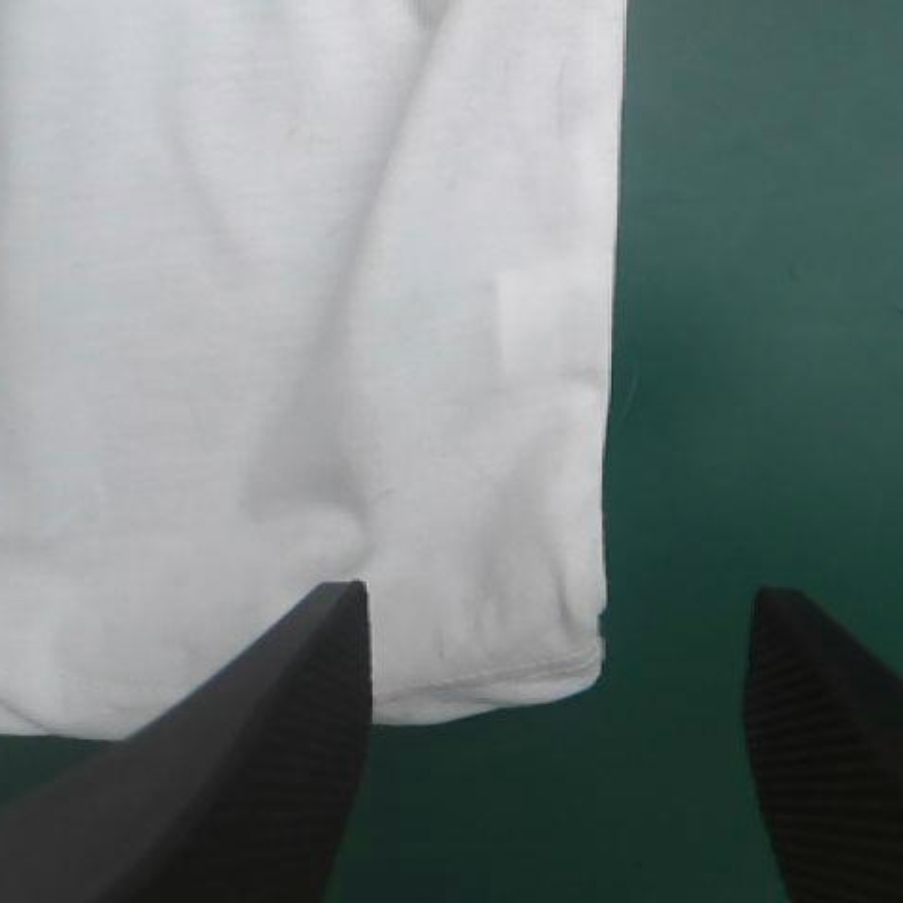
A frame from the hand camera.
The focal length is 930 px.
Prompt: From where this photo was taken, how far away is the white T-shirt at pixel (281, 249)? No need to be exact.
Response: 18 centimetres

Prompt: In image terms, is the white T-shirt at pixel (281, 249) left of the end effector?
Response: yes

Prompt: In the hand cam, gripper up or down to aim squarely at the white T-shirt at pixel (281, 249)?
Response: up

